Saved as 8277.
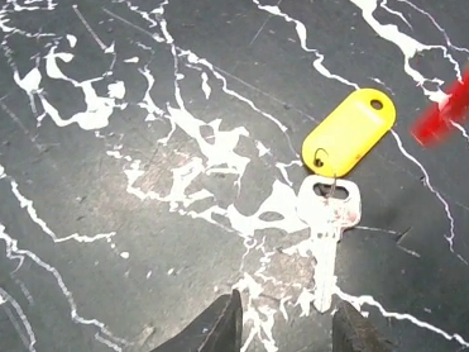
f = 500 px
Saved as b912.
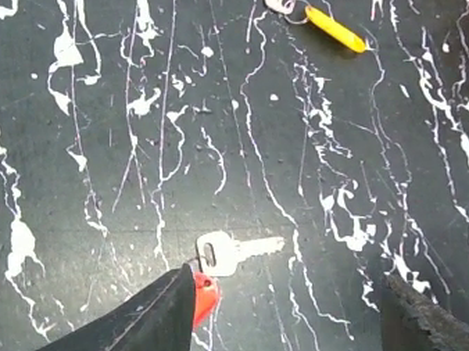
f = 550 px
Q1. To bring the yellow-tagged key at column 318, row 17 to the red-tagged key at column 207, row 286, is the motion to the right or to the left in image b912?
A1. Left

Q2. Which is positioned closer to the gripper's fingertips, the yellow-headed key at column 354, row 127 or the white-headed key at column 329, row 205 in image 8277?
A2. The white-headed key

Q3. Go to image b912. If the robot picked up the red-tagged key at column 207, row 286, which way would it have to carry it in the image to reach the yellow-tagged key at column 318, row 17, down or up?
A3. Up

